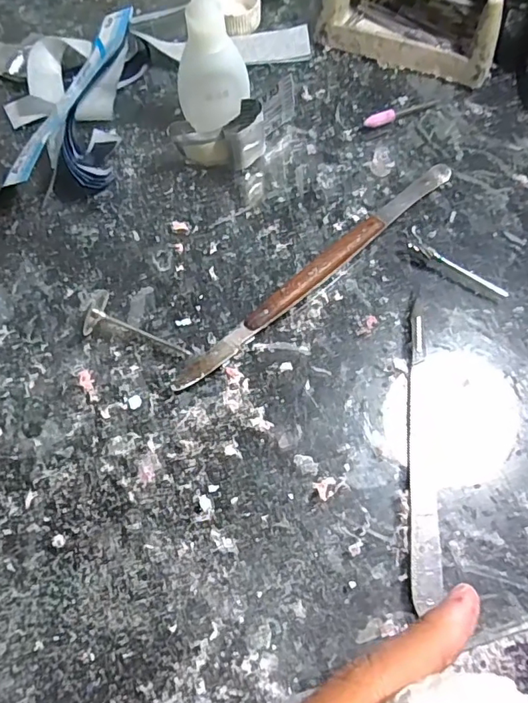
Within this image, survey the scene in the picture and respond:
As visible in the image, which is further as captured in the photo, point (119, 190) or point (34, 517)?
point (119, 190)

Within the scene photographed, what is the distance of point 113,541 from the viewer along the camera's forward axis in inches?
8.23

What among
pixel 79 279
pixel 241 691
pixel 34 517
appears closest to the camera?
pixel 241 691

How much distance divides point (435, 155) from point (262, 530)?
209mm

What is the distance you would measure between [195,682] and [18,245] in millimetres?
209

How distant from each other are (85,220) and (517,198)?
0.719 feet

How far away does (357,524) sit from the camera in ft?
0.69

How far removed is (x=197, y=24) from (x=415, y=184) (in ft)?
0.42

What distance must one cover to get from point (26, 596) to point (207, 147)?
21.5 cm

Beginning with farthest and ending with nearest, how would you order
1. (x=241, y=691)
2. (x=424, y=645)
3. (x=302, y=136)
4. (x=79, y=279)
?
(x=302, y=136), (x=79, y=279), (x=241, y=691), (x=424, y=645)

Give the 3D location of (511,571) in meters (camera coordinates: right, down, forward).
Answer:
(0.095, 0.084, 0.202)

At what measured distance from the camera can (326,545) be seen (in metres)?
0.21

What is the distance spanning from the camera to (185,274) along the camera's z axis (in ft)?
0.82

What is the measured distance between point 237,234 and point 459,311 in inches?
4.41

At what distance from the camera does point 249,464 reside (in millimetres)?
219

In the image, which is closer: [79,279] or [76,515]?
[76,515]

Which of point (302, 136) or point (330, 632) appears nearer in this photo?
point (330, 632)

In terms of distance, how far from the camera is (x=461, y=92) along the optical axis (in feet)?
0.96

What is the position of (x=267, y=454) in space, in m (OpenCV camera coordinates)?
(0.002, 0.043, 0.220)

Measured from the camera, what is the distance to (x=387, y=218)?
0.26 meters

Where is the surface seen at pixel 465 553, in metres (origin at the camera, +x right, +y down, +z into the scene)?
(0.078, 0.078, 0.204)

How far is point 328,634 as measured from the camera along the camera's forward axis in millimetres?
197

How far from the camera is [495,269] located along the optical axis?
25.2 cm
